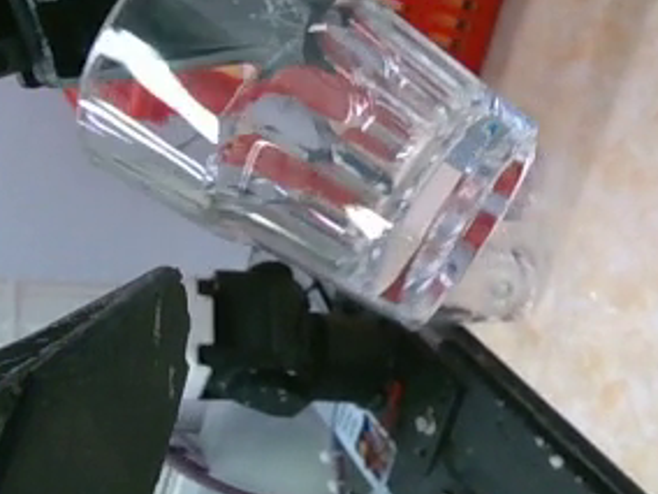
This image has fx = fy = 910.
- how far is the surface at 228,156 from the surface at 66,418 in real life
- roughly 2.6in
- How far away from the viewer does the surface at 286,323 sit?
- roughly 24.2in
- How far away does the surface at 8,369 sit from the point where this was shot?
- roughly 4.2in
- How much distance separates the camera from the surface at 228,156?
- roughly 6.5in
